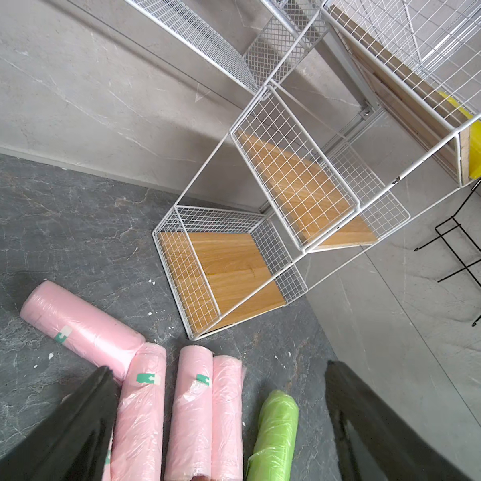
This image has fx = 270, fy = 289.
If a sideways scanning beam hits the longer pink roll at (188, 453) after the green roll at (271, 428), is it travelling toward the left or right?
Left.
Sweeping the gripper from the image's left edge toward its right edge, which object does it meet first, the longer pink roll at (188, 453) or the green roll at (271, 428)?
The longer pink roll.
